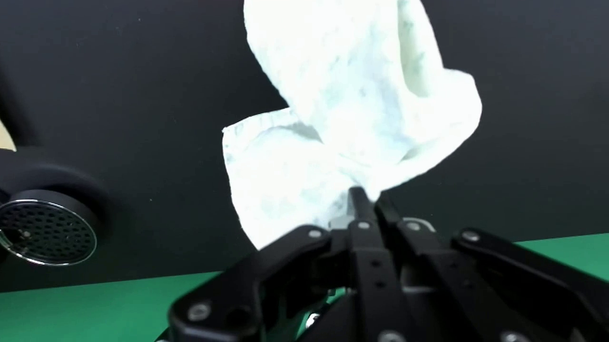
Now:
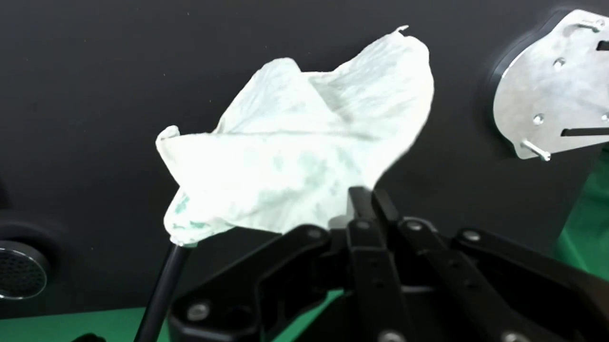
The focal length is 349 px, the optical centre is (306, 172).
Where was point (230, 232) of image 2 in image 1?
hidden
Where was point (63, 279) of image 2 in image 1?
[114, 239]
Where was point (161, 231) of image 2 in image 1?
hidden
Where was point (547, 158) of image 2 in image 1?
out of view
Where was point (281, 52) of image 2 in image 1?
out of view
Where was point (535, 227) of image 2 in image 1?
out of view
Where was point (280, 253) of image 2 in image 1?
on the gripper
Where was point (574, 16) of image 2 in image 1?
out of view
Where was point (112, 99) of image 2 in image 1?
out of view
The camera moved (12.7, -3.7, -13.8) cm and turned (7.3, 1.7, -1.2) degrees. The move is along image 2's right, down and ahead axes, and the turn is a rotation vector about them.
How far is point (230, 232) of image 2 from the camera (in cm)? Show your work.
In image 1: hidden, so can't triangulate
Estimated depth ≈ 52.0 cm
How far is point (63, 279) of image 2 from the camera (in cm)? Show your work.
In image 1: (114, 239)
Lens distortion: small
Without the rotation = (114, 239) rotated by (-7.3, -1.7, 1.2) degrees = (92, 284)
Parallax in x = 92 - 63 = 29 px
Pixels from centre = 92 - 306 = -214 px
Depth = (focal length · move right - pixels from centre · move ahead) / parallax = (349 · 12.7 - (-214) · (-13.8)) / 29 = (4432.3 - 2953.2) / 29 = 1479.1 / 29 = 51.0 cm
